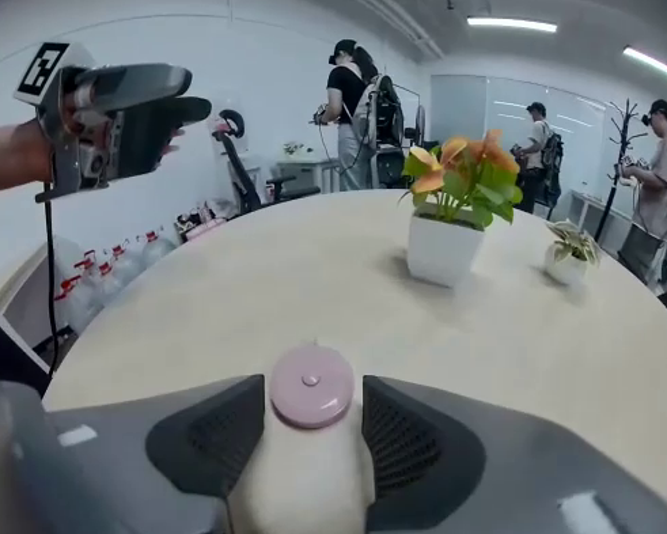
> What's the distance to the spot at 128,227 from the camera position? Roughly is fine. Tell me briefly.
Close to 0.97 m.
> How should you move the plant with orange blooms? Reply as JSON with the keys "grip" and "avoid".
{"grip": "the sides of the pot, keeping it upright", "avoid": "squeezing the petals or leaves"}
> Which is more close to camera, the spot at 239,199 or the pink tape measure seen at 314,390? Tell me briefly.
That would be the pink tape measure seen at 314,390.
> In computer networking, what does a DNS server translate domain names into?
IP addresses
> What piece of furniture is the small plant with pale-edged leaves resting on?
It is on the pale round-edged table.
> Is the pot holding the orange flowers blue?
No, it's white.
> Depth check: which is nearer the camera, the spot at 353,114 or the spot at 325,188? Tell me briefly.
Closer: the spot at 353,114
